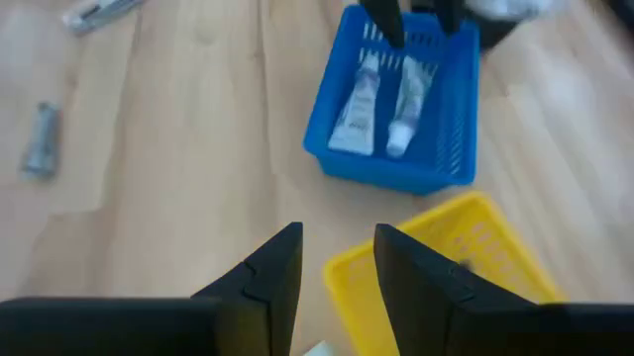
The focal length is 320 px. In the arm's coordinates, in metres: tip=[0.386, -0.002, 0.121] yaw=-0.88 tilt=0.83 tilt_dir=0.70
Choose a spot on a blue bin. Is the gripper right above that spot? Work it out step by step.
Blue bin: pixel (437, 163)
Where the gripper would land: (335, 277)
Offset right in the image ≈ 0.088 m
Offset up in the image ≈ 0.099 m
Image right, in the arm's axes = (cos(yaw), sin(yaw)) = (cos(-0.88), sin(-0.88)) = (0.637, -0.771)
Image up, in the arm's axes = (-sin(yaw), cos(yaw)) = (0.771, 0.637)
Move = offset right · image right + offset up · image up = 0.088 · (0.637, -0.771) + 0.099 · (0.771, 0.637) = (0.132, -0.005) m
Goal = tip + move = (0.386, -0.002) + (0.132, -0.005) = (0.518, -0.007) m
Length of the move = √(0.132² + (-0.005)²) = 0.132 m
Lined up (within 0.02 m)? 0.132 ≥ 0.02, so no
